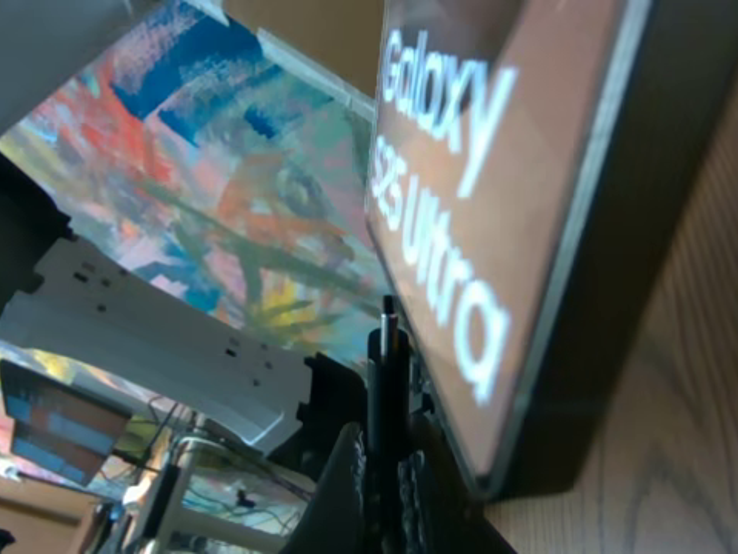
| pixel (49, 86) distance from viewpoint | 227 mm. |
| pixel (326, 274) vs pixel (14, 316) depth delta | 883 mm. |
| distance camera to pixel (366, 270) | 1130 mm. |
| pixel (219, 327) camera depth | 352 mm. |
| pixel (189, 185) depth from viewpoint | 1004 mm. |
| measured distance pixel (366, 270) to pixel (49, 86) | 916 mm. |
